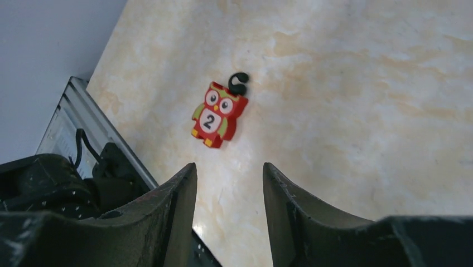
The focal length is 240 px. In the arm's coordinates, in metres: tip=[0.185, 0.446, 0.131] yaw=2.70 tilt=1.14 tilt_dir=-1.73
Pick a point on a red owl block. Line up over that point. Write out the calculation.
Red owl block: at (218, 114)
Where the gripper would land: (289, 173)
Error right in the picture ≈ -0.074 m
Error up in the picture ≈ 0.068 m
Picture right, in the arm's axes = (cos(yaw), sin(yaw)) = (cos(2.70), sin(2.70)) = (-0.904, 0.427)
Picture up, in the arm's axes = (-sin(yaw), cos(yaw)) = (-0.427, -0.904)
Move = error right * picture right + error up * picture up = -0.074 * (-0.904, 0.427) + 0.068 * (-0.427, -0.904) = (0.038, -0.093) m
Goal = tip + move = (0.185, 0.446) + (0.038, -0.093) = (0.223, 0.353) m
Distance to move = sqrt(0.038^2 + (-0.093)^2) = 0.100 m
Lined up to begin with (within 0.02 m)? 0.100 >= 0.02, so no
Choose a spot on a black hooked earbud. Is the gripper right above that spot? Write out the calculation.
Black hooked earbud: at (239, 83)
Where the gripper would land: (289, 173)
Error right in the picture ≈ -0.056 m
Error up in the picture ≈ 0.107 m
Picture right, in the arm's axes = (cos(yaw), sin(yaw)) = (cos(2.70), sin(2.70)) = (-0.904, 0.427)
Picture up, in the arm's axes = (-sin(yaw), cos(yaw)) = (-0.427, -0.904)
Move = error right * picture right + error up * picture up = -0.056 * (-0.904, 0.427) + 0.107 * (-0.427, -0.904) = (0.005, -0.121) m
Goal = tip + move = (0.185, 0.446) + (0.005, -0.121) = (0.190, 0.325) m
Distance to move = sqrt(0.005^2 + (-0.121)^2) = 0.121 m
Lined up (within 0.02 m)? 0.121 >= 0.02, so no
